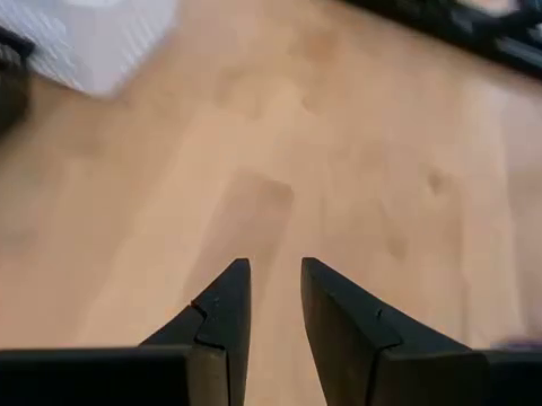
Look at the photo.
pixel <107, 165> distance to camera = 24.8 centimeters
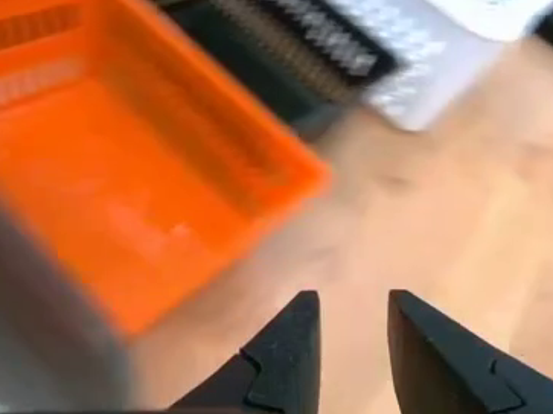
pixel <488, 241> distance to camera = 29.2 centimeters
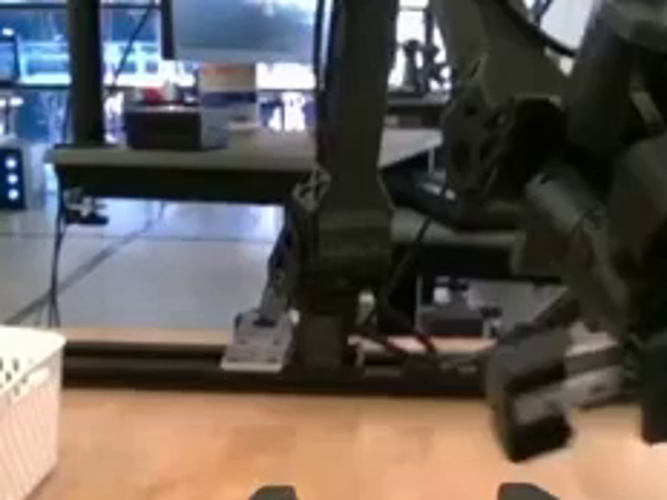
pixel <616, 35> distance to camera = 40.5 centimeters
